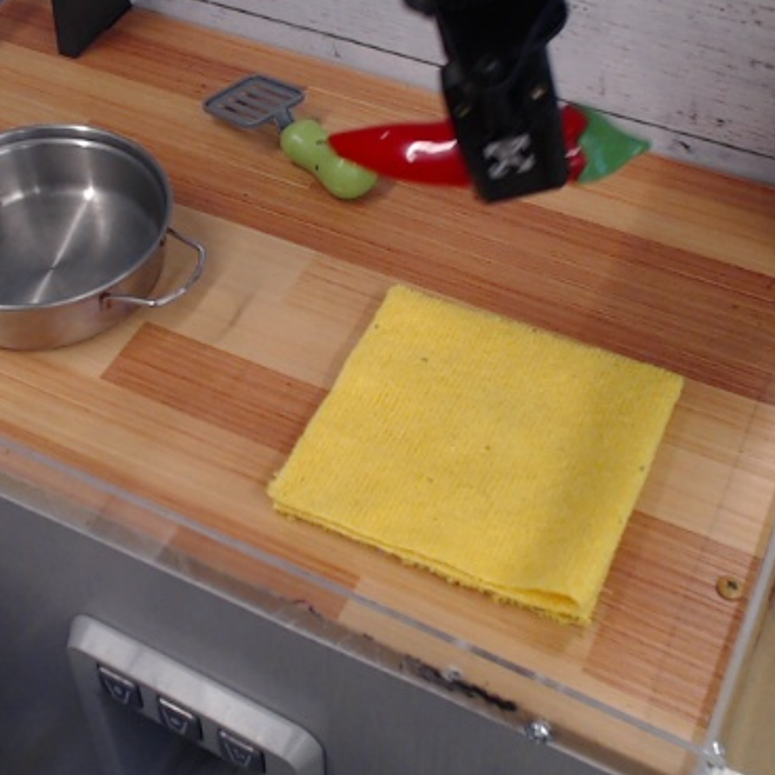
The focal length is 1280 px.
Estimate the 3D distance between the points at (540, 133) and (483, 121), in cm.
2.3
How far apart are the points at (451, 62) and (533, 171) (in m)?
0.045
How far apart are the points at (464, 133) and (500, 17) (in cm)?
3.3
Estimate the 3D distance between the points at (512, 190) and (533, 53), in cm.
4.8
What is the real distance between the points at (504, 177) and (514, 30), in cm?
5.7
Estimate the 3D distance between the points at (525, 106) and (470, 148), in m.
0.019
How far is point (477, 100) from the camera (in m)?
0.330
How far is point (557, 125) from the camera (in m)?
0.336
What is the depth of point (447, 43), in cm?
37.4
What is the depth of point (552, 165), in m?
0.358
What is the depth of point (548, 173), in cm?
36.0
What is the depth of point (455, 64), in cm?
38.0
